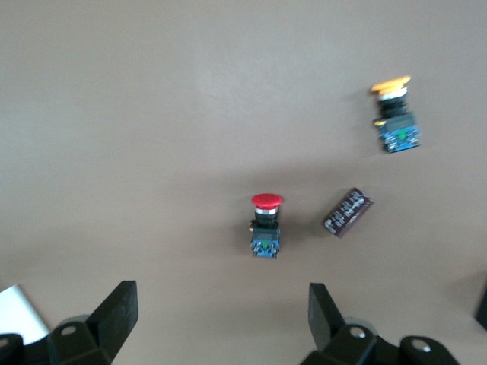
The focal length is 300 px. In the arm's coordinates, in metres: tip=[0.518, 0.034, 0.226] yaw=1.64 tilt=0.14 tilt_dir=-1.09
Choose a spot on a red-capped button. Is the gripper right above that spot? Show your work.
Red-capped button: pixel (266, 201)
Spot straight below the gripper: (256, 202)
Offset right in the image ≈ 0.012 m
Offset up in the image ≈ 0.001 m
Image right, in the arm's axes = (cos(yaw), sin(yaw)) = (cos(1.64), sin(1.64)) = (-0.069, 0.998)
Image up, in the arm's axes = (-sin(yaw), cos(yaw)) = (-0.998, -0.069)
Move = offset right × image right + offset up × image up = 0.012 × (-0.069, 0.998) + 0.001 × (-0.998, -0.069) = (-0.002, 0.012) m
Goal = tip + move = (0.518, 0.034) + (-0.002, 0.012) = (0.516, 0.046) m
Distance to move = √((-0.002)² + 0.012²) = 0.012 m
Lined up (within 0.02 m)? 0.012 < 0.02, so yes
